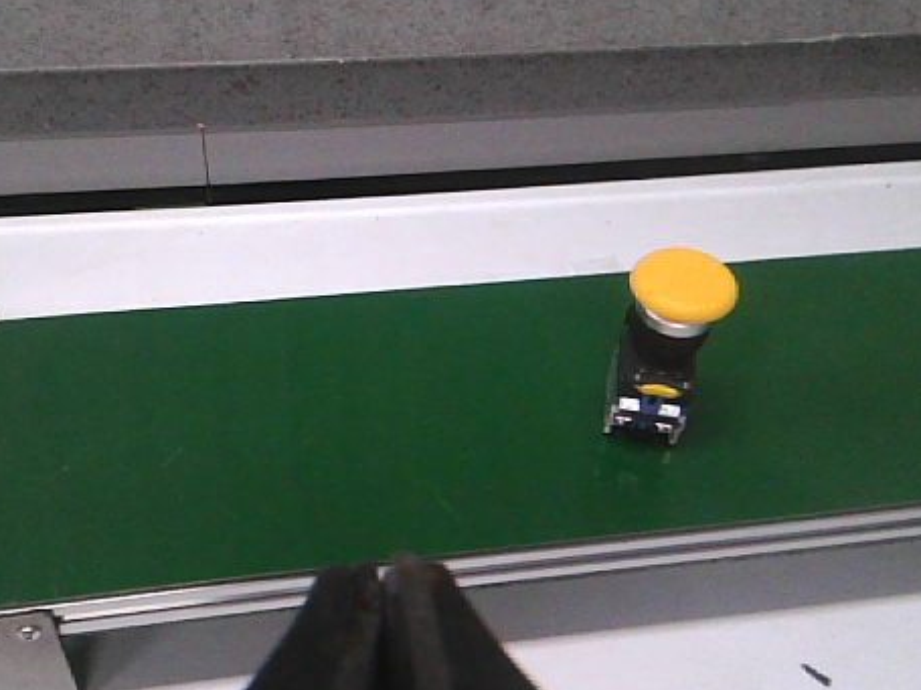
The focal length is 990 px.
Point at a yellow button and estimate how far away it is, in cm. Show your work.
Pixel: (677, 284)
Edge pixels: (630, 285), (735, 285)
Span in pixels = 735 − 630 = 105 px
True span ≈ 3.7 cm
Depth = focal length × true span / span in pixels = 990 × 3.7 / 105 = 34.9 cm
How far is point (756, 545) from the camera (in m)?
0.384
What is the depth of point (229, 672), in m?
0.405
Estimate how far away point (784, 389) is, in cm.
42.3
